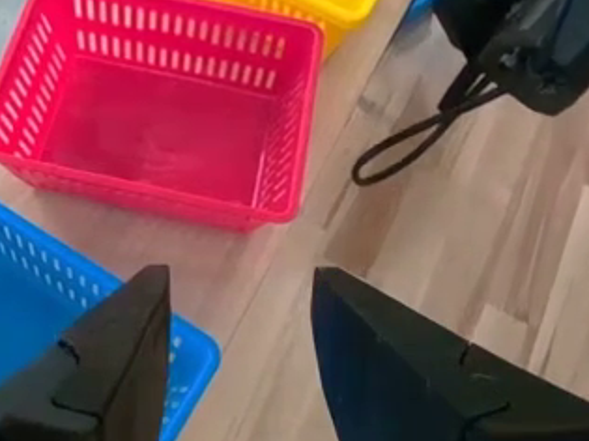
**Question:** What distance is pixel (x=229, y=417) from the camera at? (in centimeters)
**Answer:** 43.1 cm from the camera.

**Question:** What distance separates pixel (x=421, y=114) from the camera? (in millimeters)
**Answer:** Around 562 mm.

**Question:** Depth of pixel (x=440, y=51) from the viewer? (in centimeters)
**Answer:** 59.4 cm, roughly.

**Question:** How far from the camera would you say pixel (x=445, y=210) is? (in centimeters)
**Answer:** It's 53.1 cm away.

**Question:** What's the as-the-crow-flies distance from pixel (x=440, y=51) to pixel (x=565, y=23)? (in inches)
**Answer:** Straight line: 10.4 in.

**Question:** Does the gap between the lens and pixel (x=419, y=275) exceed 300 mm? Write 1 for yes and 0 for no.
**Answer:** 1

